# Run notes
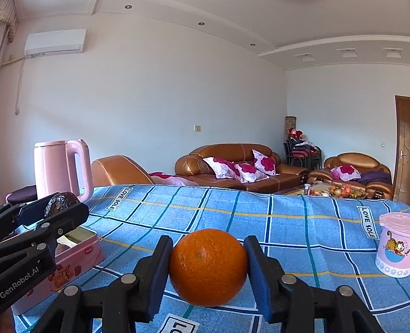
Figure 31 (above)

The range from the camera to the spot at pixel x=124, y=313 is 0.05 metres.
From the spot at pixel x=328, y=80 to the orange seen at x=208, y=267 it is 4.71 metres.
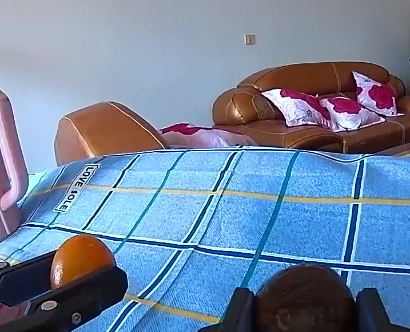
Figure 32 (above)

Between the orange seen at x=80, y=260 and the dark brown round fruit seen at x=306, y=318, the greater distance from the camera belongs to the orange.
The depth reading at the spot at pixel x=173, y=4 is 2.44 metres.
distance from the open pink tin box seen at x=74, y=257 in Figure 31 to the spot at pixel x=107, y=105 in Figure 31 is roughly 2.36 metres
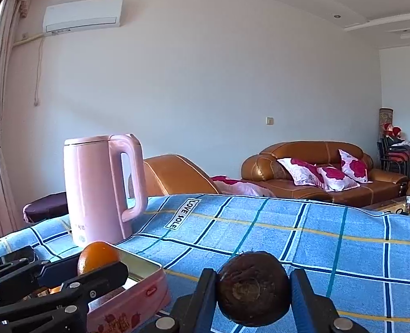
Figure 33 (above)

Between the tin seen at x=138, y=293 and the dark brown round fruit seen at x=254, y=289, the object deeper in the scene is the tin.
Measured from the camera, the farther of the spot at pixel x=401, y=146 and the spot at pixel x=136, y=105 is the spot at pixel x=401, y=146.
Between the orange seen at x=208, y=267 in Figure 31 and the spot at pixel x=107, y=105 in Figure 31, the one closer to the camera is the orange seen at x=208, y=267 in Figure 31.
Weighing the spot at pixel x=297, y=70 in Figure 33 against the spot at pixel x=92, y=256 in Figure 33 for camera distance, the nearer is the spot at pixel x=92, y=256 in Figure 33.
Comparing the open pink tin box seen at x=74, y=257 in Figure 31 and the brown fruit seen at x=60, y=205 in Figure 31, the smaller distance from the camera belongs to the brown fruit.
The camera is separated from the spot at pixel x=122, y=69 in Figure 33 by 2.24 metres.
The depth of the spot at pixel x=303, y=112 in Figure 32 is 2.23 metres.
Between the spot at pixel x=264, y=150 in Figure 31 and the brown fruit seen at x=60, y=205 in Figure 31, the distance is 3.51 metres.
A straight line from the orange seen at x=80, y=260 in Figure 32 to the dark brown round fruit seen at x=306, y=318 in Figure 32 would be 0.11 metres long.
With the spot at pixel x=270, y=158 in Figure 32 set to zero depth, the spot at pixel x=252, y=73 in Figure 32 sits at 2.42 metres.
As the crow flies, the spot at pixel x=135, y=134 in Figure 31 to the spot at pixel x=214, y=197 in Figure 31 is 2.22 metres.
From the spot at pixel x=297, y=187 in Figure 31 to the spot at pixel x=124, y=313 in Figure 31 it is 3.28 metres.
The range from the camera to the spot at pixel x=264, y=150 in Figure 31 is 3.44 metres.
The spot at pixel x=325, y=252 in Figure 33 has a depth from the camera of 0.32 metres.
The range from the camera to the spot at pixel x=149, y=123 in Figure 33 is 2.38 metres.
